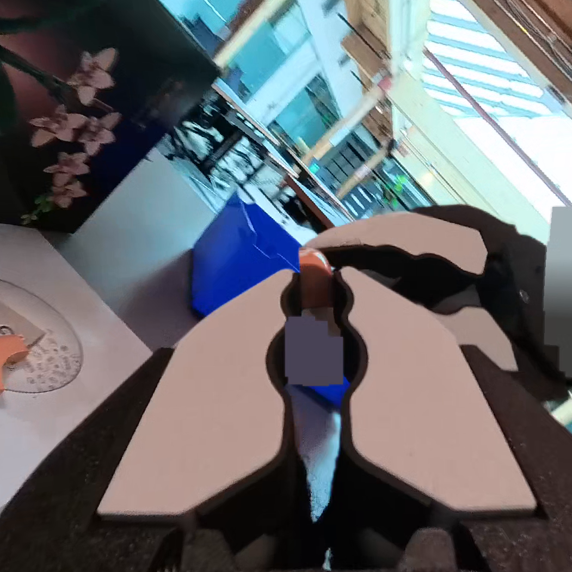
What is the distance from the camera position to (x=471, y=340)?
165 millimetres

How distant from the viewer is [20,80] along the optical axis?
0.260 m

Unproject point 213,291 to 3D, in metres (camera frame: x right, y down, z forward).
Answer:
(-0.070, 0.008, 0.450)

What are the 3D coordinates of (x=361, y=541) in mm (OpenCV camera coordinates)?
(45, 149, 244)

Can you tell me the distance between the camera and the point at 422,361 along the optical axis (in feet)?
0.289

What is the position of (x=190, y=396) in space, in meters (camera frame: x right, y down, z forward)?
(-0.017, 0.021, 0.084)

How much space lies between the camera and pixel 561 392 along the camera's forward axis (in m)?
0.177

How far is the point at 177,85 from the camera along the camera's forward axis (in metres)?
0.336

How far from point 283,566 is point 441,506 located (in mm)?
207

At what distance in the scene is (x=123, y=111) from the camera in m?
0.323

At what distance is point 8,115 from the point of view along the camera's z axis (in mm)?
272

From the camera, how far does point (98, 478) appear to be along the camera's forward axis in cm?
7.0

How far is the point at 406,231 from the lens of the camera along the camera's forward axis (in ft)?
0.563
